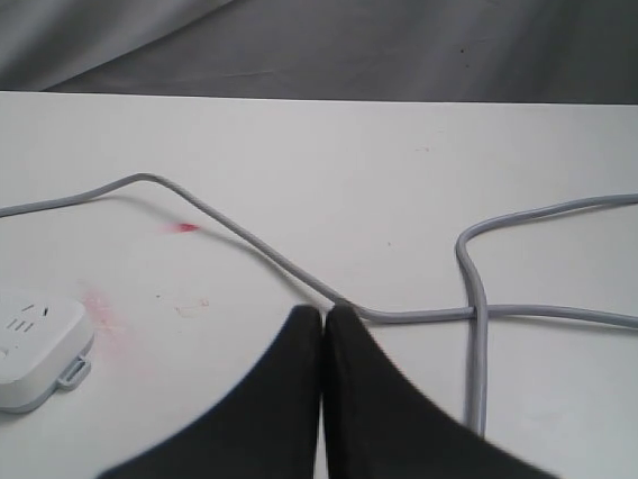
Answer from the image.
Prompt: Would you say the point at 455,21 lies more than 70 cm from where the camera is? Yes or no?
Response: yes

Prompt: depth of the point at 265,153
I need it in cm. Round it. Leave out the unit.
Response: 56

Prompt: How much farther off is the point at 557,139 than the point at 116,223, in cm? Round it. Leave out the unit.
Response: 10

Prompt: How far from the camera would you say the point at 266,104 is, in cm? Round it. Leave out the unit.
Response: 66

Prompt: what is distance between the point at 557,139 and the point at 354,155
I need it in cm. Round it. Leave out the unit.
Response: 21

